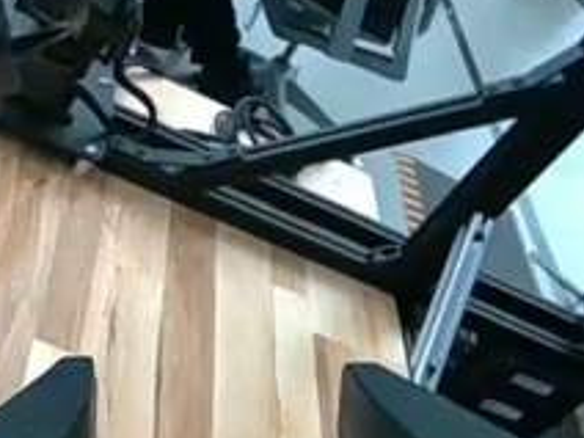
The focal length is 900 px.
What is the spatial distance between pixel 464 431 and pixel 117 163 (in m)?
0.657

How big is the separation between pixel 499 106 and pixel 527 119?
2.4 cm

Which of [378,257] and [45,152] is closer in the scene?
[45,152]

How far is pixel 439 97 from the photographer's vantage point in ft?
2.398

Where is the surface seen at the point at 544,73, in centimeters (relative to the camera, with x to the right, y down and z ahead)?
(18.5, -10.9, 71.3)

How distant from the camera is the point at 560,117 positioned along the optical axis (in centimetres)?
72.3

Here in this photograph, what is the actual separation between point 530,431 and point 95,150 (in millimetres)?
530

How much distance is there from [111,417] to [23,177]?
0.703 feet

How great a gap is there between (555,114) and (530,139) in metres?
0.026

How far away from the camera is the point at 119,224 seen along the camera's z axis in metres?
0.691

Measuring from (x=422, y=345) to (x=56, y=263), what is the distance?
31.7cm

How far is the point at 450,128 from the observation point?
72.9 cm

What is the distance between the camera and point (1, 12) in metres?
0.332

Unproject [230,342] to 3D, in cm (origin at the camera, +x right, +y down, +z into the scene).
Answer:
(-4.8, 9.3, 66.7)

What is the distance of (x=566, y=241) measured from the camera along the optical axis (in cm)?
304.2

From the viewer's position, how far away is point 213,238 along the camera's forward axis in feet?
2.438

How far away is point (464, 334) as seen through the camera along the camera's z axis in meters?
0.862

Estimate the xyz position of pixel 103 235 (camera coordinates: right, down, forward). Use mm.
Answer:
(-145, 13, 670)

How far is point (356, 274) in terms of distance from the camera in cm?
81.1
